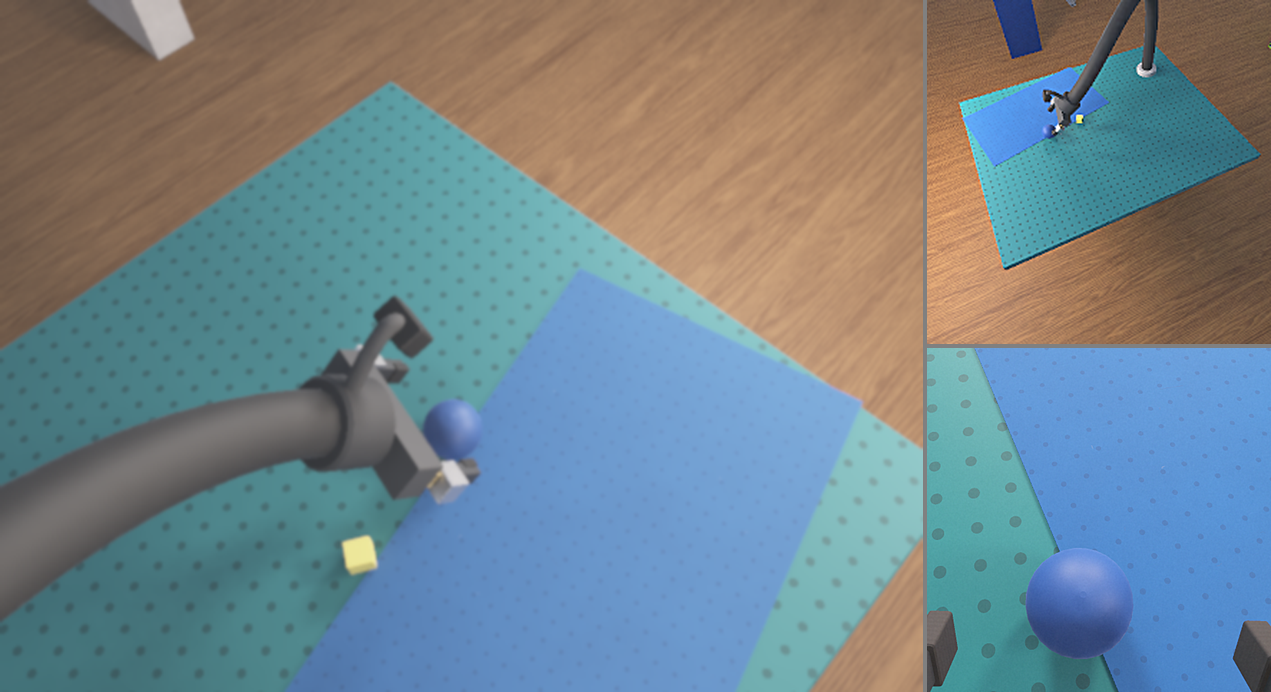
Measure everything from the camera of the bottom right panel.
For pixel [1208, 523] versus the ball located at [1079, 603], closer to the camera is the ball located at [1079, 603].
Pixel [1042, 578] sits 15.3 centimeters from the camera.
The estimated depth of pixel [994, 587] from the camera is 19.6 centimeters.
